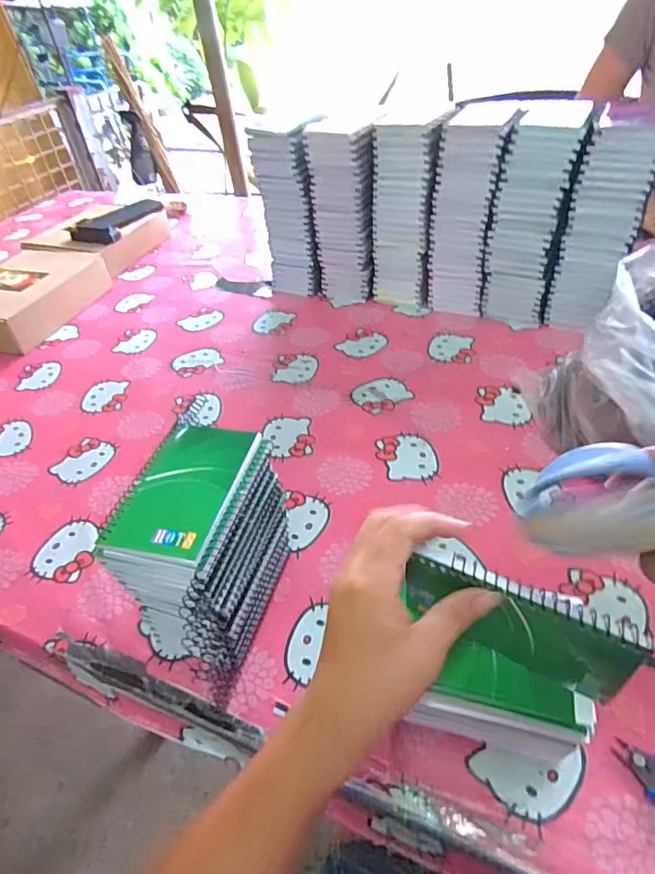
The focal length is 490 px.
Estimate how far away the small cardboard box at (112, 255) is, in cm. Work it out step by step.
Edge pixels: (26, 239), (156, 248)
True span ≈ 30.4 cm
Apparent span = √((156 - 26)² + (248 - 239)²) = 130 px
Depth = focal length × true span / apparent span = 490 × 30.4 / 130 = 114.6 cm
